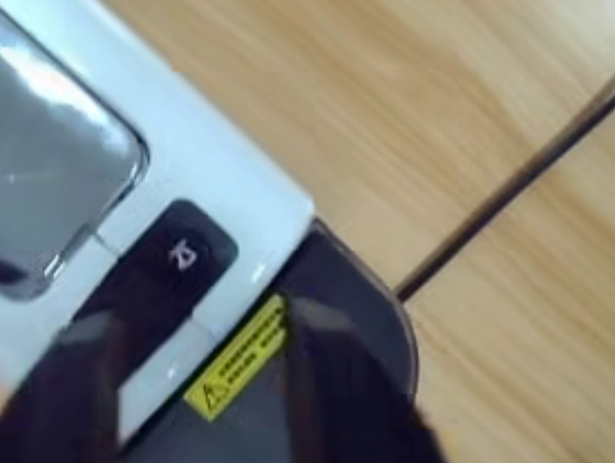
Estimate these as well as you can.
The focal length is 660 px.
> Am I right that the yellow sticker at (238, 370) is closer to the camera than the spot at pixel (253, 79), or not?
yes
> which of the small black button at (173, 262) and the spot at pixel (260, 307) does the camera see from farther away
the spot at pixel (260, 307)
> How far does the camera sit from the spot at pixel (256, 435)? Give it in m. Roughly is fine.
about 0.21 meters
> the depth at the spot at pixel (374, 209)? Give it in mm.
about 400 millimeters
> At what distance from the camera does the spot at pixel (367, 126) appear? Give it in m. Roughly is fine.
about 0.40 meters
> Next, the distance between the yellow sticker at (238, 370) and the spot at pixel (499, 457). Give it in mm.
about 256 millimeters
